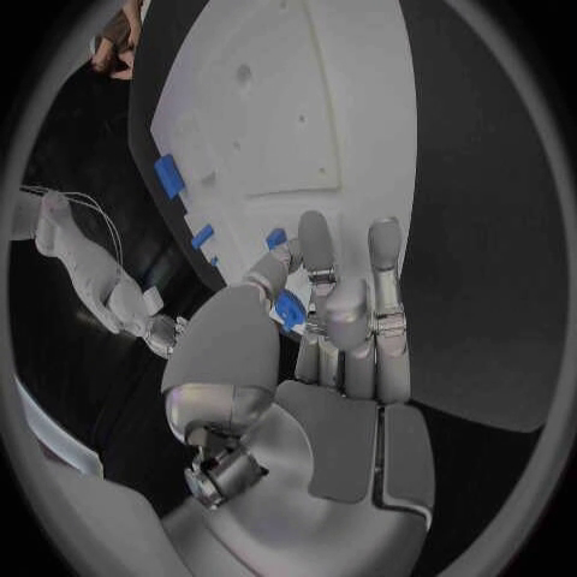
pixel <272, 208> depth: 6 inches
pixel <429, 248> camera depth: 4 inches
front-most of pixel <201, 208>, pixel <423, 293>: pixel <423, 293>
